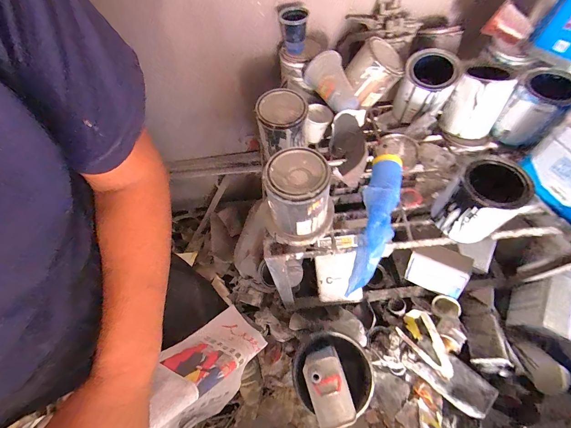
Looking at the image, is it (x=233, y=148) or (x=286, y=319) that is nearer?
(x=233, y=148)

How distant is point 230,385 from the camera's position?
634 mm

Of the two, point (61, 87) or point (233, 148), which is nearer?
point (61, 87)

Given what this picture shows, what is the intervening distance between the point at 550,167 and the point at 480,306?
2.394ft

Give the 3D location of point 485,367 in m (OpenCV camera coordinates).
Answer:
(0.688, 0.527, 0.935)

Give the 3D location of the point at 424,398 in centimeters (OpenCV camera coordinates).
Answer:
(51.9, 68.8, 101.5)

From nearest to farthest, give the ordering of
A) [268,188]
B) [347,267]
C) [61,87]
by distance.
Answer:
[61,87] < [268,188] < [347,267]

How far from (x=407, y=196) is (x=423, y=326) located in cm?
67.0

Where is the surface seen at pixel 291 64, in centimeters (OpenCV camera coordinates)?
(1.5, -34.8, 63.1)

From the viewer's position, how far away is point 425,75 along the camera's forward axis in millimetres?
643

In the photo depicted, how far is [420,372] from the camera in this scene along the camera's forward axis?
963 millimetres

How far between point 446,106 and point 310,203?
1.445 feet

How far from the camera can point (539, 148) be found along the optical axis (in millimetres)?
540

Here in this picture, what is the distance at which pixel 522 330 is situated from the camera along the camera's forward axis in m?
0.972

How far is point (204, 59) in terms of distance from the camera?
71.4 centimetres

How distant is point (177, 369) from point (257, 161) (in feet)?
2.259

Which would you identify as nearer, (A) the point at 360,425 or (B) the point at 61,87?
(B) the point at 61,87

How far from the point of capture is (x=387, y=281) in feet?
3.889

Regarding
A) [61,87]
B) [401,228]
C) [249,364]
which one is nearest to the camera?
[61,87]

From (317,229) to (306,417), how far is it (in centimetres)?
91.1

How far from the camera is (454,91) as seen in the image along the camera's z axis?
22.87 inches

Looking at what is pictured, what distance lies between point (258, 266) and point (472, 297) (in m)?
0.852

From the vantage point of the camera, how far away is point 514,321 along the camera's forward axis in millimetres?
985
